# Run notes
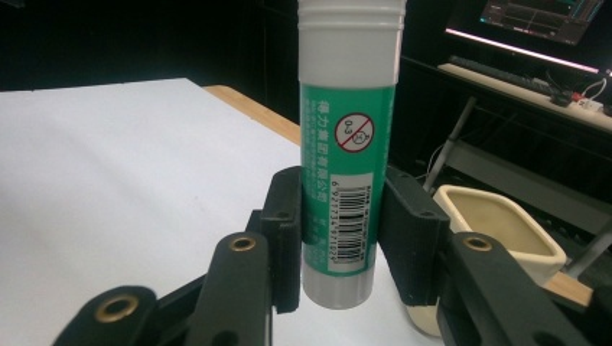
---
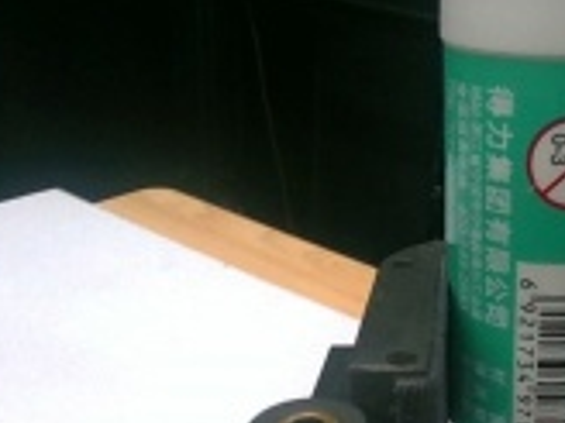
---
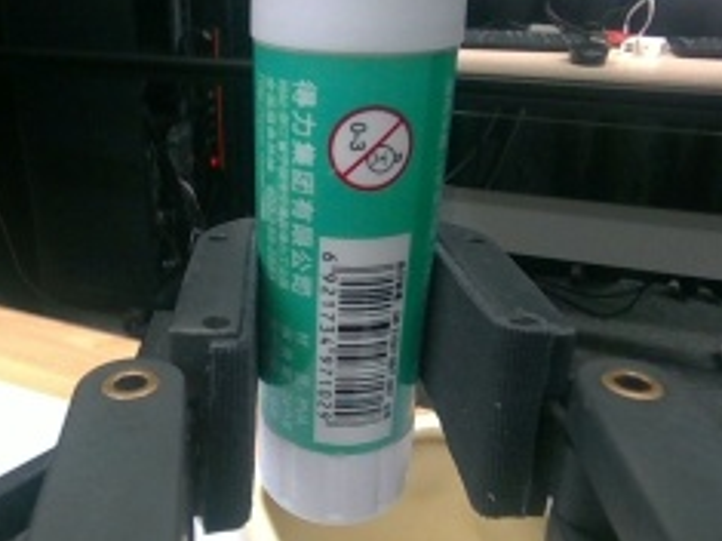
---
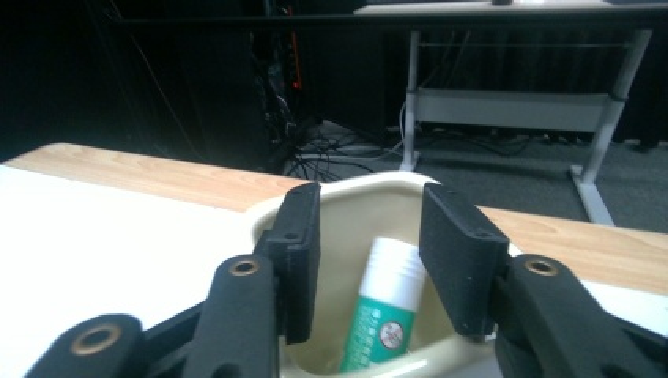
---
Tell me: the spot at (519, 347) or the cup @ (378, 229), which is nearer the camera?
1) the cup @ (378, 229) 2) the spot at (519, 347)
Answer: 2
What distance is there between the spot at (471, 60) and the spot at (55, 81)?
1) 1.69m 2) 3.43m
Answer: 1
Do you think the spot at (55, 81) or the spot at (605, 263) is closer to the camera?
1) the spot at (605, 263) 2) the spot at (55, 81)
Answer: 1
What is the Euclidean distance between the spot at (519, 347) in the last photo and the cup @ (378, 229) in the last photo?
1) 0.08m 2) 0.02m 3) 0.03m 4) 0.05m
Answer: 1
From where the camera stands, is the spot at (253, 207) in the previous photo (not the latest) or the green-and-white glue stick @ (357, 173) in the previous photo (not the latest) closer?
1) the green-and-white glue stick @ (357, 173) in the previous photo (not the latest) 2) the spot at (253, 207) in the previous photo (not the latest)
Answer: 1
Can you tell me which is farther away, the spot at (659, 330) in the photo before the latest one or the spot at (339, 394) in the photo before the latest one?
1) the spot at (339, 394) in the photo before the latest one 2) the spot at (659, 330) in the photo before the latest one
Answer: 2
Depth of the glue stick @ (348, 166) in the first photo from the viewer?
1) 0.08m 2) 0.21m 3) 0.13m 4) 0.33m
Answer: 1
